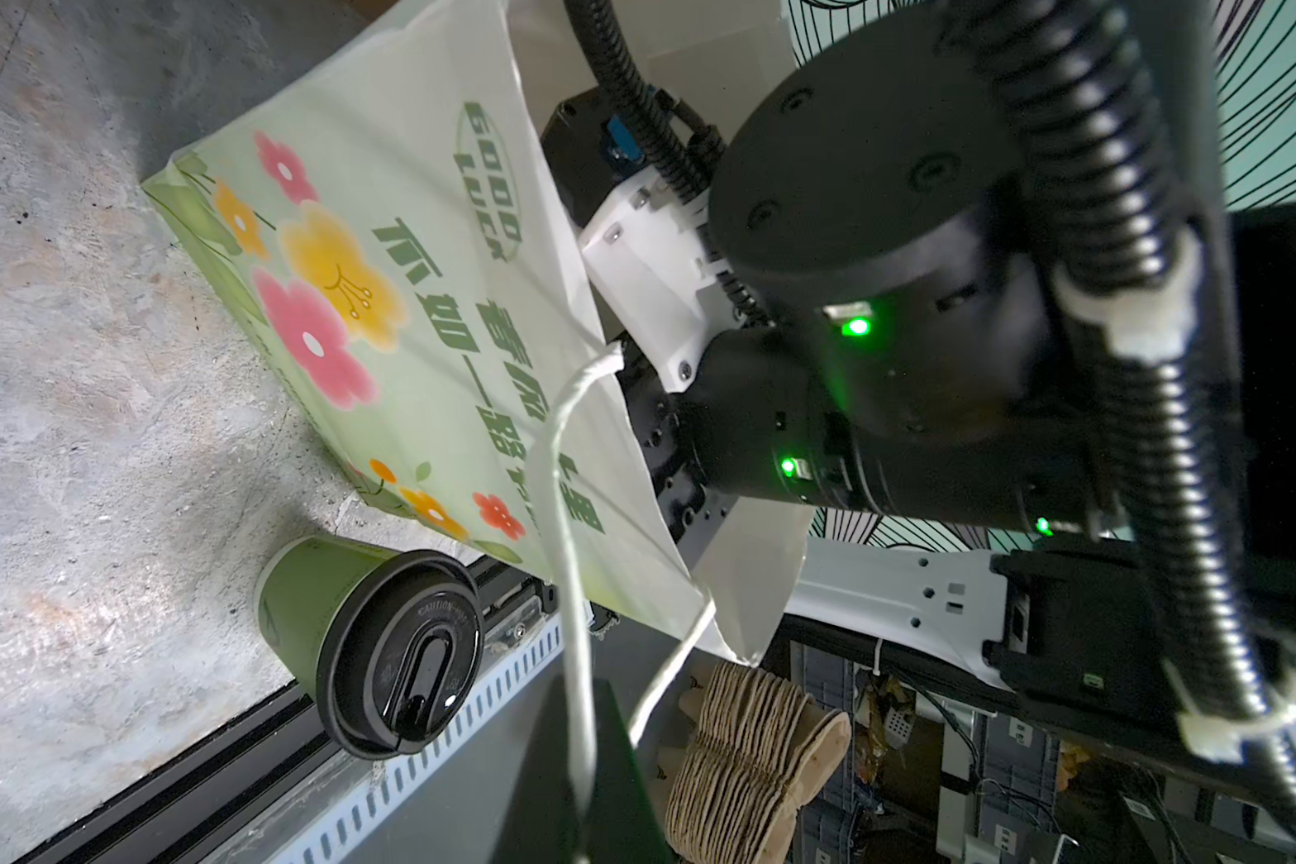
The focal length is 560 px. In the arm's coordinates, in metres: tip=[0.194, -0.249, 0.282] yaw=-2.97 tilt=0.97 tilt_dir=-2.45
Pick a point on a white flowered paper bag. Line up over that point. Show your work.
White flowered paper bag: pixel (369, 221)
Going straight down, the gripper lands at: (124, 476)
Error right in the image ≈ 0.019 m
Error up in the image ≈ 0.091 m
Image right, in the arm's axes = (cos(yaw), sin(yaw)) = (cos(-2.97), sin(-2.97)) = (-0.985, -0.171)
Image up, in the arm's axes = (-sin(yaw), cos(yaw)) = (0.171, -0.985)
Move = error right · image right + error up · image up = 0.019 · (-0.985, -0.171) + 0.091 · (0.171, -0.985) = (-0.003, -0.093) m
Goal = tip + move = (0.194, -0.249) + (-0.003, -0.093) = (0.191, -0.342) m
Length of the move = √((-0.003)² + (-0.093)²) = 0.093 m
Lined up before the move (within 0.02 m)? 0.093 ≥ 0.02, so no
